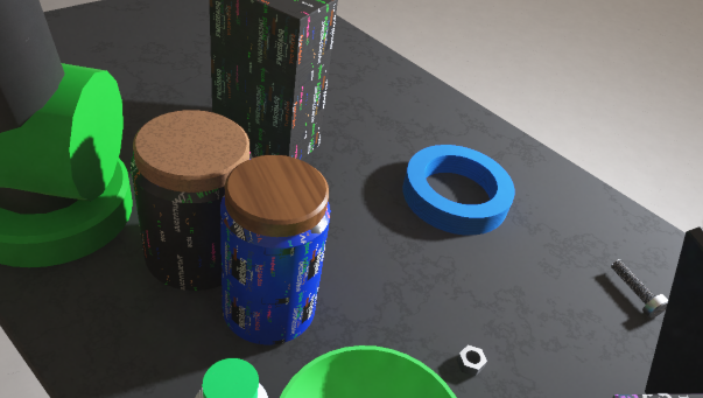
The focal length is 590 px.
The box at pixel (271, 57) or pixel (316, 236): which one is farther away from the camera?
The box at pixel (271, 57)
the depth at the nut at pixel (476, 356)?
460mm
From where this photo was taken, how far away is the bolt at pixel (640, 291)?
525mm
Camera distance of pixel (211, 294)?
477mm
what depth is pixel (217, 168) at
406mm
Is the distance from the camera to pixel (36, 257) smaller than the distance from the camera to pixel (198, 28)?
Yes
